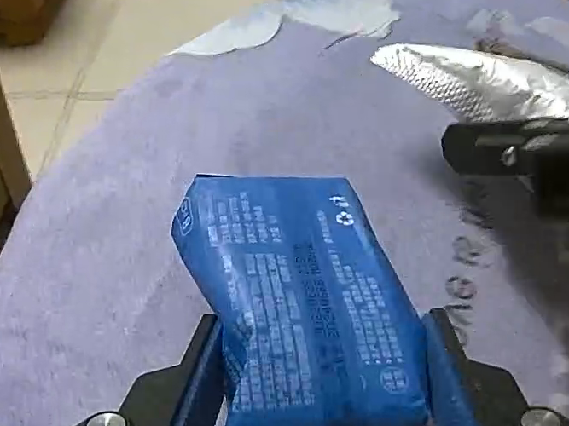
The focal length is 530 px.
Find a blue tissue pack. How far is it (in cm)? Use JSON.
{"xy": [324, 341], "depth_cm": 11.0}
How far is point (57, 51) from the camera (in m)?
1.376
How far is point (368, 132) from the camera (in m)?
0.209
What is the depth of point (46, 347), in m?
0.121
